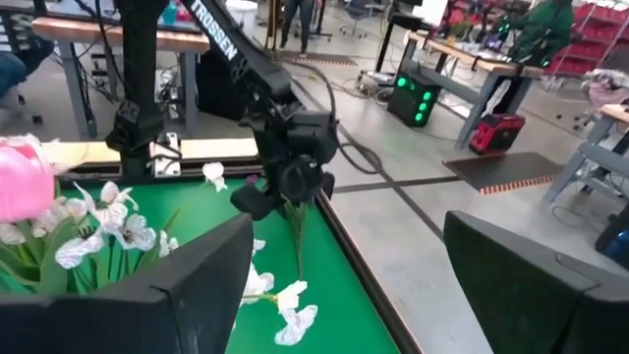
How should the TCP move, along its own three axes, to reach the leaf at [53, 283] in cm? Number only. Positive means right and up and forward.
=> [-20.1, -10.0, +9.2]
